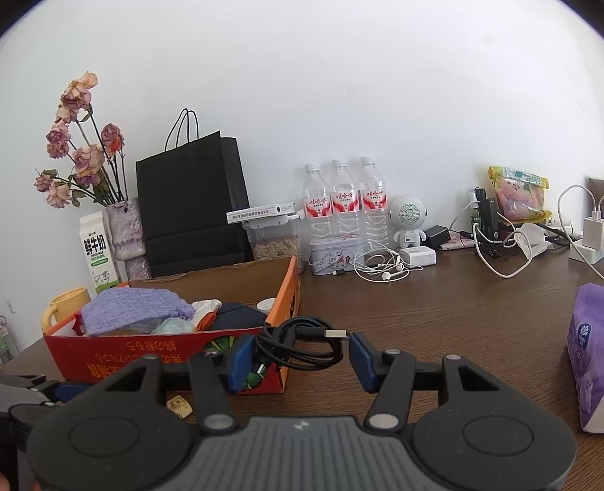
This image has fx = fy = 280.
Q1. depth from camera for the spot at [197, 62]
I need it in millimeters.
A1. 559 mm.

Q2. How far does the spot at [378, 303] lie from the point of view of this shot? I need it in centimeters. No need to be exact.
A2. 39 cm.

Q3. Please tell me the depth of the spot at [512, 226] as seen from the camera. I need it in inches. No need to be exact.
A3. 21 in.

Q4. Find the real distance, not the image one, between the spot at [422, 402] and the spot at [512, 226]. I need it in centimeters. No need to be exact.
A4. 57 cm.

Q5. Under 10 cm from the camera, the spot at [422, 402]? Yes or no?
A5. No.

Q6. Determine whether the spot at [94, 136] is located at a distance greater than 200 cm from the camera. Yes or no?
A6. No.

